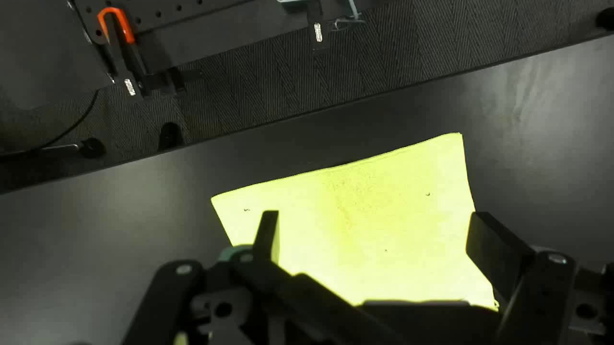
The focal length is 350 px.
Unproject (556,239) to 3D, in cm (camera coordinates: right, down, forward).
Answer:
(35.8, 9.4, 51.0)

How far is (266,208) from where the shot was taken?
1.698 feet

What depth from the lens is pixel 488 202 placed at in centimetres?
49.7

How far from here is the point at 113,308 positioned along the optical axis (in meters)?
0.602

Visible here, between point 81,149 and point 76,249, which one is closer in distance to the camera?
point 76,249

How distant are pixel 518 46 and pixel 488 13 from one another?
14.2 centimetres

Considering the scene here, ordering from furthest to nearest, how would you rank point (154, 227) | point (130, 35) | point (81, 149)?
point (81, 149)
point (154, 227)
point (130, 35)

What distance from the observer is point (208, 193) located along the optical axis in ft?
1.698

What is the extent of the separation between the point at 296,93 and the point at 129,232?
75.2 cm

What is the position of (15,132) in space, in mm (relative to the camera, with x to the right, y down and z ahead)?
(-1072, -153, 1286)

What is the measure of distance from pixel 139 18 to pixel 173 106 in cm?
82.4

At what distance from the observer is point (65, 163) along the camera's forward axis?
1304mm

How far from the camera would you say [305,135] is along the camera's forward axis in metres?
0.480

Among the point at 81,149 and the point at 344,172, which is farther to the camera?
the point at 81,149

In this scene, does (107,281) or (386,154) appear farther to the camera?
(107,281)

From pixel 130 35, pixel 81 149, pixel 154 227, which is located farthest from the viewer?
pixel 81 149

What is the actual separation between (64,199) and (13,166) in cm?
106.8

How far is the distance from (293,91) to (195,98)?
0.330m

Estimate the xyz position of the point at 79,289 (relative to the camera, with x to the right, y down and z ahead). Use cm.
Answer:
(-38.4, 19.3, 59.1)

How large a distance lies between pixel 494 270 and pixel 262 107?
1.103 metres

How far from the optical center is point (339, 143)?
1.579 feet

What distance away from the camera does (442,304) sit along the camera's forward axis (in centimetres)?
9.7

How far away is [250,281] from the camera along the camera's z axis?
10.3 centimetres
